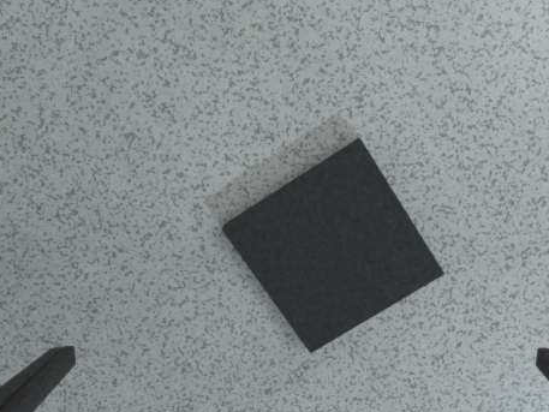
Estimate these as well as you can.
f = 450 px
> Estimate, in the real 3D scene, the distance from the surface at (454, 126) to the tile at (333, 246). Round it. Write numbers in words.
Six centimetres.
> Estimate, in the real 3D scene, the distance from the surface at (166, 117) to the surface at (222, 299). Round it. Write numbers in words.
Eight centimetres.
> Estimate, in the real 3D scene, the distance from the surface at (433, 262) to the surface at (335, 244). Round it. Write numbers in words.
Four centimetres.
